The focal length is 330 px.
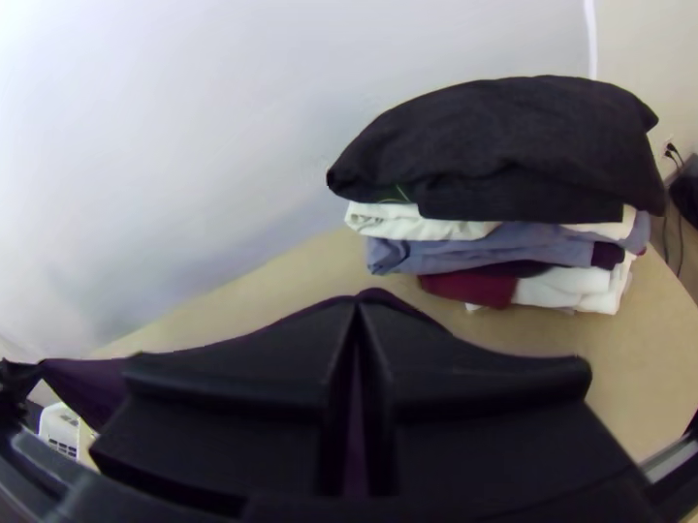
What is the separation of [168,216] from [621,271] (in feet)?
2.286

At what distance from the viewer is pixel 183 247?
61.4cm

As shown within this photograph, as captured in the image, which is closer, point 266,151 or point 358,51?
point 358,51

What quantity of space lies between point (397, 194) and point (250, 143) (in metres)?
0.311

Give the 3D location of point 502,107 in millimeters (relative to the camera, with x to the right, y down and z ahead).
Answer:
(140, -136, 255)

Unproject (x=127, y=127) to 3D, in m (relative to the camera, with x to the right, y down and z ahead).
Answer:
(-0.356, -0.200, 0.411)

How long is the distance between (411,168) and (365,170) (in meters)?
0.048

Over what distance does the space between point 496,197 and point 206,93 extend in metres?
0.423

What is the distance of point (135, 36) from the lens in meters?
0.312

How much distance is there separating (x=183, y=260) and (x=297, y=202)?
27.5 cm

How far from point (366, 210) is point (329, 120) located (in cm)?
25.3

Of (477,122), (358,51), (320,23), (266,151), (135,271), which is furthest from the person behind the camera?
(135,271)

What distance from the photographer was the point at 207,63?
1.255 ft

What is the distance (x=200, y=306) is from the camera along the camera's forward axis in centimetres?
60.5

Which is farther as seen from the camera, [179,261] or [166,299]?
[166,299]

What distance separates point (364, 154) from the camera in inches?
12.59

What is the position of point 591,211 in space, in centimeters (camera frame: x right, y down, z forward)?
(18.9, -3.3, 20.7)

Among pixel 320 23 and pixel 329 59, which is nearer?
pixel 320 23

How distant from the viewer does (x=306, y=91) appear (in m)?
0.455

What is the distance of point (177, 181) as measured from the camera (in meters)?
0.510

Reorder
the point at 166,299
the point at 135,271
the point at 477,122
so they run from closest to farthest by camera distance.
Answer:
the point at 477,122 < the point at 135,271 < the point at 166,299

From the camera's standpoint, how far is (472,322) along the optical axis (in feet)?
1.243

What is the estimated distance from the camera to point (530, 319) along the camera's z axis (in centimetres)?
34.6
